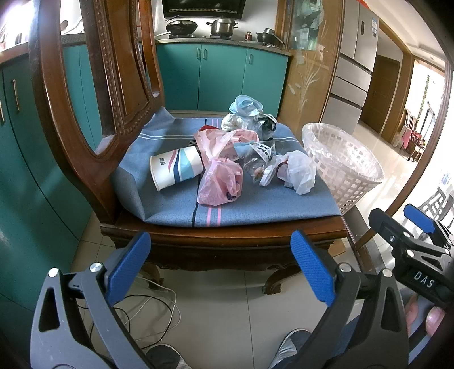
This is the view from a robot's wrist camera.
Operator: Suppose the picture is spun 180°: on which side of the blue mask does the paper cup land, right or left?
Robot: right
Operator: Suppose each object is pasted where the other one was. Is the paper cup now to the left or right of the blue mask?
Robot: right
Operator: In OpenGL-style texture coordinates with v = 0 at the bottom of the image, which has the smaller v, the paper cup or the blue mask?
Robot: the paper cup
